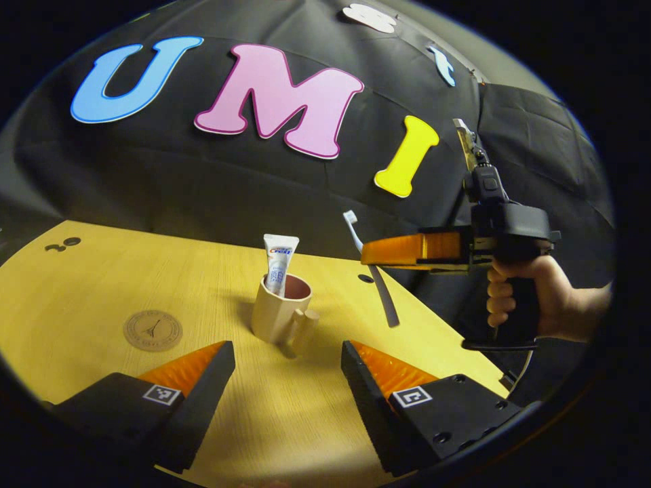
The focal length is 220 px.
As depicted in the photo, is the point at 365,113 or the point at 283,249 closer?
the point at 283,249

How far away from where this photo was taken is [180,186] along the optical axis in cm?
41.3

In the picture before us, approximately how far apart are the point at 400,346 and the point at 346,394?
0.551ft

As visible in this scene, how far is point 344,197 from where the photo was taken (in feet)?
1.964

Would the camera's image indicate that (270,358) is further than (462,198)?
No

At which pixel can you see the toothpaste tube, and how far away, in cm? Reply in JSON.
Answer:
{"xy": [279, 263], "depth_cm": 28.1}

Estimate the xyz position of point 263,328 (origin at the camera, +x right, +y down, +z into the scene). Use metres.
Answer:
(-0.081, 0.130, 0.264)

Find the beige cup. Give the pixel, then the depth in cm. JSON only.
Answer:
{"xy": [277, 313], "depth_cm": 24.9}

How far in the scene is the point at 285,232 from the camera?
23.18 inches

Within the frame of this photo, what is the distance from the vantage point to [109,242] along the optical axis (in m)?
0.321

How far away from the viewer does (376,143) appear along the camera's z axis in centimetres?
54.2

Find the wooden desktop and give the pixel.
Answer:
(81, 291)

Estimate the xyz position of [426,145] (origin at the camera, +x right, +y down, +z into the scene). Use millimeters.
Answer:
(353, -369, 602)

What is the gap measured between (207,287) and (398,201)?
620 millimetres

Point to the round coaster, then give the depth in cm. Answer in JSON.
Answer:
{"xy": [152, 330], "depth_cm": 20.3}

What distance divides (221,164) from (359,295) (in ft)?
1.564

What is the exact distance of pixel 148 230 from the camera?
1.427 ft

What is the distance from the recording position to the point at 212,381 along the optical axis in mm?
86

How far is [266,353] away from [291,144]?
48.8 centimetres

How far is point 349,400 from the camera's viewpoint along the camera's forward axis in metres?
0.208

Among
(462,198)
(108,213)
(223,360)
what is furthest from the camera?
(462,198)

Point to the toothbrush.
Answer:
[350, 221]
